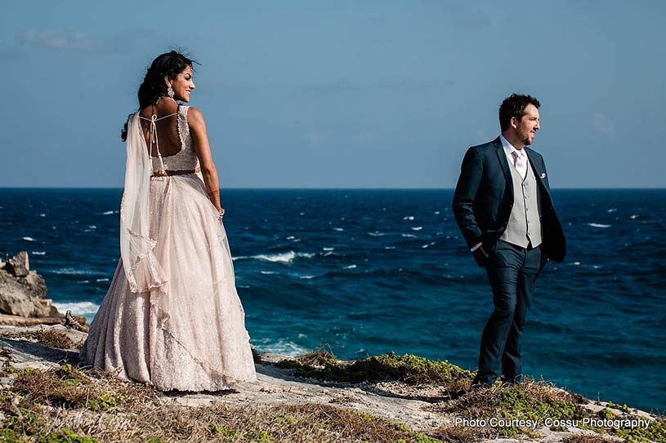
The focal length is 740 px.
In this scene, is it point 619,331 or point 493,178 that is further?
point 619,331

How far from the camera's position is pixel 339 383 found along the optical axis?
8.00 meters

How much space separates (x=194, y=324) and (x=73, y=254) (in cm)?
3547

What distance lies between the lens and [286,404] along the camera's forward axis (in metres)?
6.30

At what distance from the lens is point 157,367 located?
6.13 m

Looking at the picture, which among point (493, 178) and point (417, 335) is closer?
point (493, 178)

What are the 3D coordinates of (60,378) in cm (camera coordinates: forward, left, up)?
(580, 213, -124)

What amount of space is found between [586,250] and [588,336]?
2518 centimetres

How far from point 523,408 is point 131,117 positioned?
4.26m

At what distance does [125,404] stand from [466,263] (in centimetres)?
3470

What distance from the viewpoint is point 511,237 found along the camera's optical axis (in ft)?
21.7

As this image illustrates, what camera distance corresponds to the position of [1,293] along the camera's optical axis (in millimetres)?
11508

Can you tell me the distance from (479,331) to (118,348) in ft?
56.2

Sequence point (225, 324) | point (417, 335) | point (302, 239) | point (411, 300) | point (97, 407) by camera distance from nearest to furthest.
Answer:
point (97, 407), point (225, 324), point (417, 335), point (411, 300), point (302, 239)

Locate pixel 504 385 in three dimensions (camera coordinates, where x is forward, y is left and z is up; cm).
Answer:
(684, -159, -152)

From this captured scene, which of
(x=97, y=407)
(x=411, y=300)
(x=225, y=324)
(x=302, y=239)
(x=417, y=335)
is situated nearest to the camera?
(x=97, y=407)

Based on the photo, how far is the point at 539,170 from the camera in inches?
271

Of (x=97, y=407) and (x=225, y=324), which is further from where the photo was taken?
(x=225, y=324)

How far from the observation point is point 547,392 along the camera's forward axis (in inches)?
270

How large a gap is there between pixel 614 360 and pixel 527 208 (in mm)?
14134

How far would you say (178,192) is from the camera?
638 centimetres

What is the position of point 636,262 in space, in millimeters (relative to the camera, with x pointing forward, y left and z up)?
(38156, -15629, -2106)

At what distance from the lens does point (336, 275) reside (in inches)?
1344
